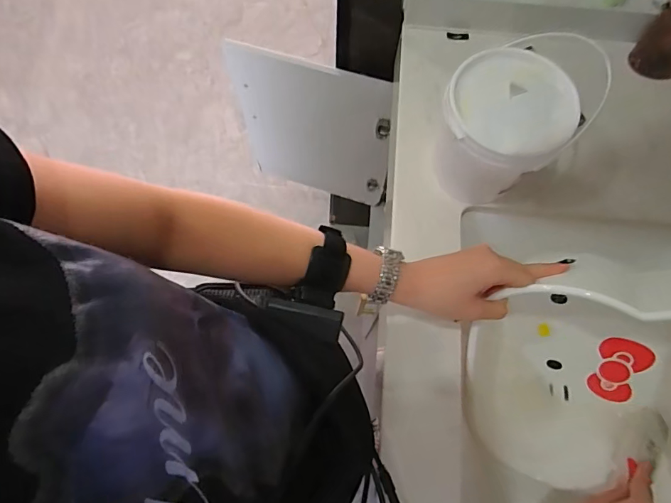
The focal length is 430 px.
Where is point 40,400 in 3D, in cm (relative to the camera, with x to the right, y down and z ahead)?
(-11.0, 5.6, 16.2)

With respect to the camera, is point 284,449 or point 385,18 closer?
point 284,449

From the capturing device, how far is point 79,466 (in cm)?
15.8

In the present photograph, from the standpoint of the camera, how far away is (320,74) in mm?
808

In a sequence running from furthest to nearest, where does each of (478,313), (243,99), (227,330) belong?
(243,99) > (478,313) > (227,330)

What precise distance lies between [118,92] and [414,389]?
1650 mm

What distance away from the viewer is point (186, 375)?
9.00 inches

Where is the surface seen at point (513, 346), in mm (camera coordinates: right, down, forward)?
(232, 124, 562)

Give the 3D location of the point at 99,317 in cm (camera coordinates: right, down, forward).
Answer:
(-10.6, 3.0, 19.5)

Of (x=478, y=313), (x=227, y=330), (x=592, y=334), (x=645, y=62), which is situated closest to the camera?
(x=227, y=330)

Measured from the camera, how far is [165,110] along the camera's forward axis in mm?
1598

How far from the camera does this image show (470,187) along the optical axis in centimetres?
48.9

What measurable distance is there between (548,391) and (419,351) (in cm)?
22.6

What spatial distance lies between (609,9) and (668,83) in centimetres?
13.5

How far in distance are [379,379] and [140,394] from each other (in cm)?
31.3

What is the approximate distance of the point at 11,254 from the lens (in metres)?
0.177

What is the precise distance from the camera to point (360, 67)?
27.80 inches

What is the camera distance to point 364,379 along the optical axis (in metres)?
0.462

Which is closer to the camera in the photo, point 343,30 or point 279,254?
point 279,254

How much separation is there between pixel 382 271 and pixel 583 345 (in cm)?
30.1

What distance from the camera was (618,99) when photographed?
1.908 ft

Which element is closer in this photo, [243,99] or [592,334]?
[592,334]

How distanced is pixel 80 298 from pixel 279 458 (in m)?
0.183
